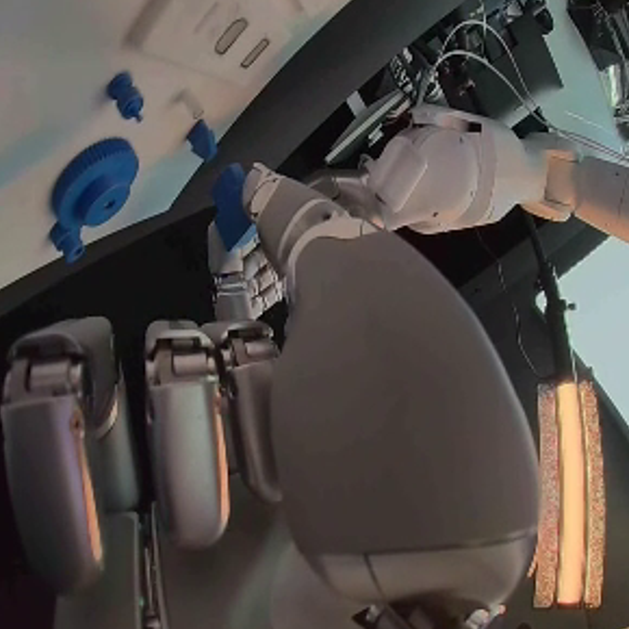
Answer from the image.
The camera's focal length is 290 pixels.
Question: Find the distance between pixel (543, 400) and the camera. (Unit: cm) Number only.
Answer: 49.8

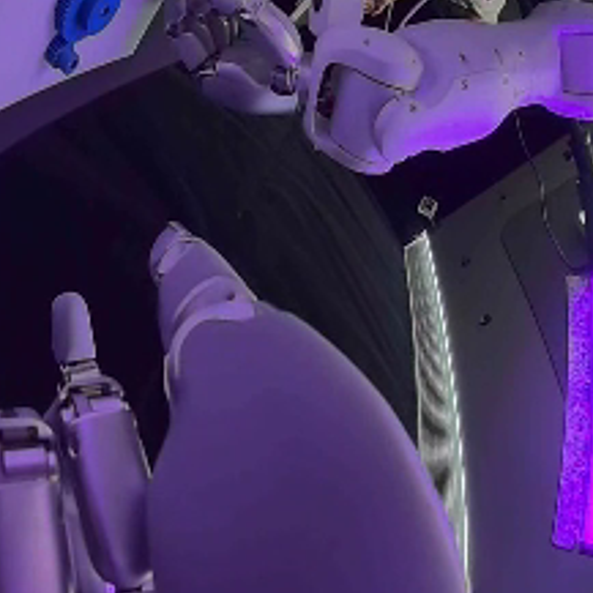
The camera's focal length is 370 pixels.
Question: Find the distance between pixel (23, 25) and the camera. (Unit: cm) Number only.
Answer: 16.9

